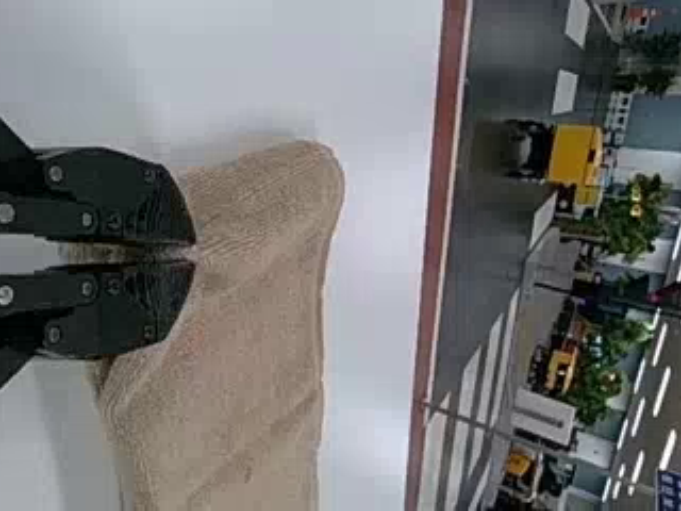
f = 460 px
(1) What's the camera's distance to pixel <473, 294>?
Solution: ~434 cm
(2) distance from pixel <473, 294> to pixel <620, 337>?
Solution: ~1045 cm
(3) How much distance separates the camera from pixel <592, 414>?
Solution: ~958 cm
